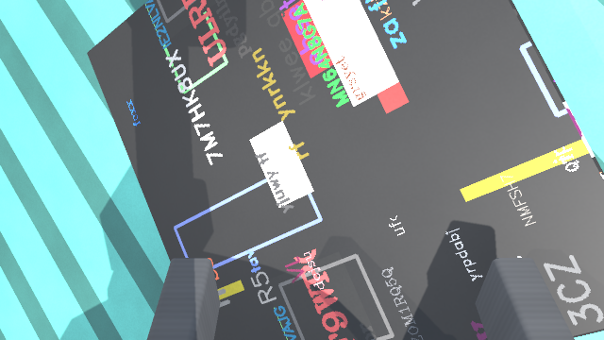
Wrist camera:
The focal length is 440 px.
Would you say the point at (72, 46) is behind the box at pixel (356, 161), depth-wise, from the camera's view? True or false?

true

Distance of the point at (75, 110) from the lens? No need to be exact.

232 millimetres

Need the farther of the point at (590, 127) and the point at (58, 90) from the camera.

the point at (58, 90)

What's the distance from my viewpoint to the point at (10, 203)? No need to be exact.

261 millimetres

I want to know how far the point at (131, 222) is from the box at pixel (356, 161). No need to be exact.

143 millimetres

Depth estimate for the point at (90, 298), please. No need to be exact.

239 millimetres

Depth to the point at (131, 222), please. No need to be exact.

222 millimetres

